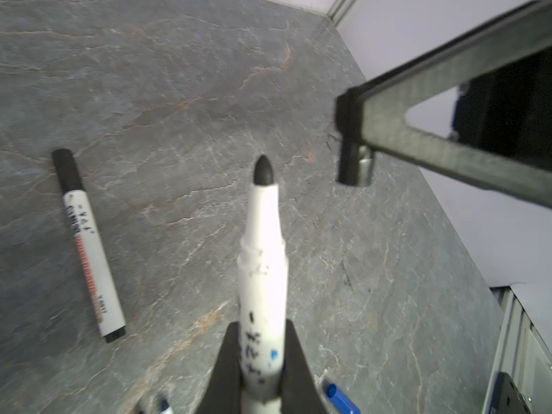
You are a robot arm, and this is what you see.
How long is the capped pen at pixel (88, 243), measured along its longest visible side?
13.7 centimetres
Which sits closer to the camera, the held pen at pixel (262, 286) or the capped pen at pixel (88, 243), in this frame?
the held pen
